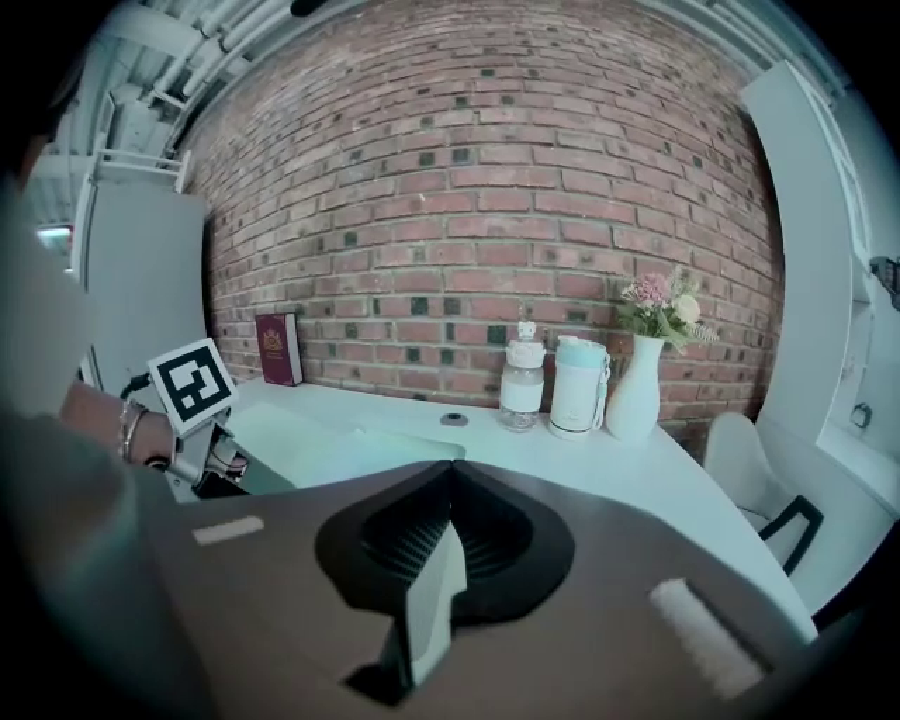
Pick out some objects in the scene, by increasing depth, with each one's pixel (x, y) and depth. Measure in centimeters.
white flower vase: [633, 409]; 30.8 cm
white thermos bottle: [582, 374]; 31.4 cm
clear glass bottle: [522, 384]; 35.7 cm
dark red book: [277, 338]; 51.7 cm

